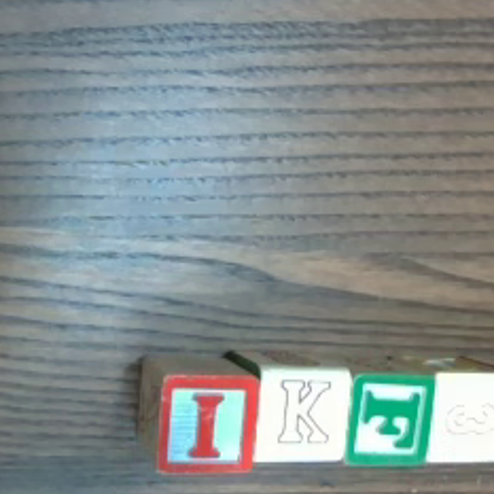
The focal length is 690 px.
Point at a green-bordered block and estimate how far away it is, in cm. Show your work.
Pixel: (393, 397)
Endpoints: (386, 466), (394, 375)
Size in pixels = sqrt((394 - 386)**2 + (466 - 375)**2) = 91 px
Physical size ~ 2.9 cm
Depth = focal length * physical size / size in pixels = 690 * 2.9 / 91 = 22.0 cm
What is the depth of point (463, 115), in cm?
24.4
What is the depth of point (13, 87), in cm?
20.5
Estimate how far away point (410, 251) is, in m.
0.246
